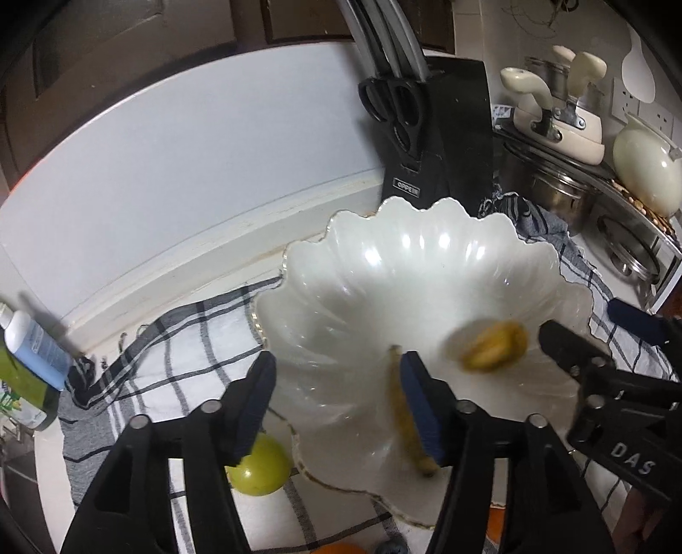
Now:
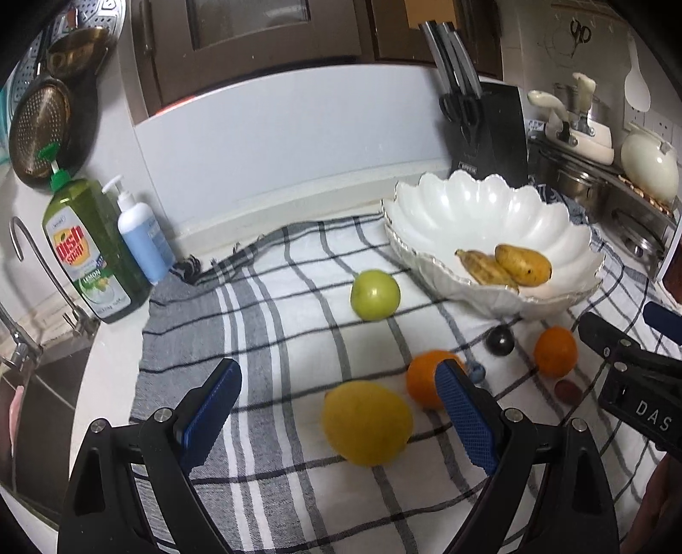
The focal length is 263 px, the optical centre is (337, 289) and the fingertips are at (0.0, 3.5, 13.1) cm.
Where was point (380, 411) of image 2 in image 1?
out of view
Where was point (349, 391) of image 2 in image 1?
out of view
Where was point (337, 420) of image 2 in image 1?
out of view
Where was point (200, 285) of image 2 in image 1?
[91, 407]
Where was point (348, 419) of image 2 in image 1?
out of view
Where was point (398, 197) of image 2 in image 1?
[290, 264]
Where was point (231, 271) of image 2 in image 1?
[114, 388]
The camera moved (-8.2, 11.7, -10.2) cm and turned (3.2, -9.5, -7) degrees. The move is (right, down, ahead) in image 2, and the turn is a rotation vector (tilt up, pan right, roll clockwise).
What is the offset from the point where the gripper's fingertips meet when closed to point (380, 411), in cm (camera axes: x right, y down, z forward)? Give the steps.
Same point in image 1: out of view, so can't triangulate
Depth by eye ≈ 14.3 cm
Right of the camera ≈ 2.5 cm
Down from the camera ≈ 7.2 cm
Offset = (right, down, depth) − fingertips = (2.5, 7.2, 14.3) − (0.0, 3.5, 13.1) = (2.5, 3.7, 1.2) cm
Would the fingertips close on that exact spot? no
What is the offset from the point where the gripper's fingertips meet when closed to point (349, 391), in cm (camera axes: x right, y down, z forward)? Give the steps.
Same point in image 1: out of view, so can't triangulate
Depth by eye ≈ 15.8 cm
Right of the camera ≈ 0.7 cm
Down from the camera ≈ 6.5 cm
Offset = (right, down, depth) − fingertips = (0.7, 6.5, 15.8) − (0.0, 3.5, 13.1) = (0.7, 3.0, 2.7) cm
Would the fingertips close on that exact spot? no
